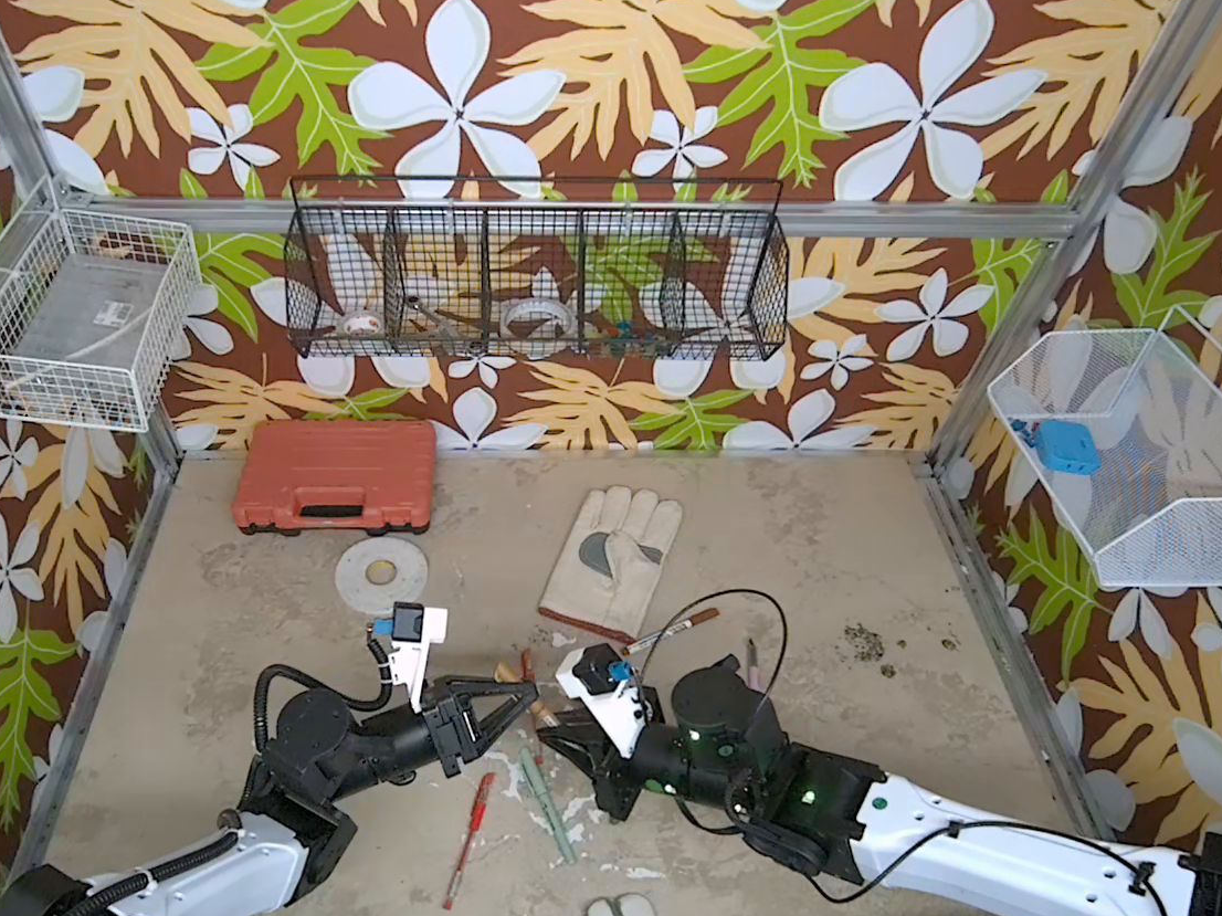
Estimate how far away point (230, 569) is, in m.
1.09
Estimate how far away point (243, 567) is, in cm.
109.7
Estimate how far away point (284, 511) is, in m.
1.09
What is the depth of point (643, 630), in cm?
102.8
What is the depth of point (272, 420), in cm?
121.2
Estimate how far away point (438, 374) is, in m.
1.15
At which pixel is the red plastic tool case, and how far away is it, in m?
(355, 476), 1.163 m
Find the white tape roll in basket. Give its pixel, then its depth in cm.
(537, 322), 110.3 cm
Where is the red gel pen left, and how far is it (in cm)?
(487, 783), 90.6 cm
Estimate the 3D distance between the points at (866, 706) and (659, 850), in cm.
31.5
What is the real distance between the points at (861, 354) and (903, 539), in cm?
26.6
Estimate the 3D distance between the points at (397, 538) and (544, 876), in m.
0.48
